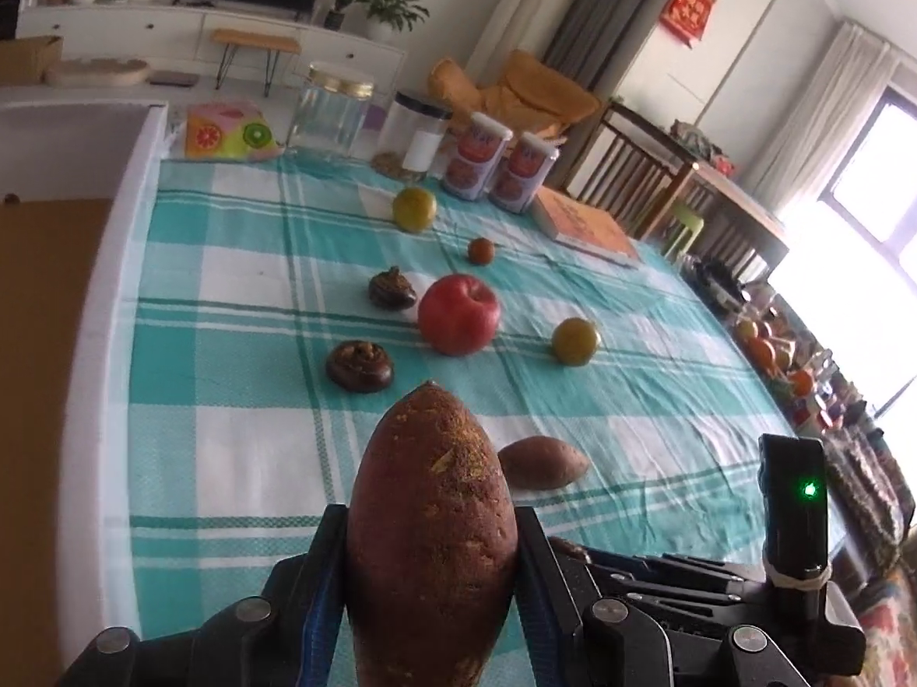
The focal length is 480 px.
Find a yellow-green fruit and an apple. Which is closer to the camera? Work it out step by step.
Yellow-green fruit: pixel (577, 338), depth: about 44.4 cm
Apple: pixel (461, 313), depth: about 36.7 cm
Depths: 36.7 < 44.4
Closer to the camera: apple
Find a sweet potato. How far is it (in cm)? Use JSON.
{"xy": [430, 524], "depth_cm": 9.6}
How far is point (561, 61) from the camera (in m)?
2.235
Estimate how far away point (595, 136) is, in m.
2.250
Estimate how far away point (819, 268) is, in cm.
237.1
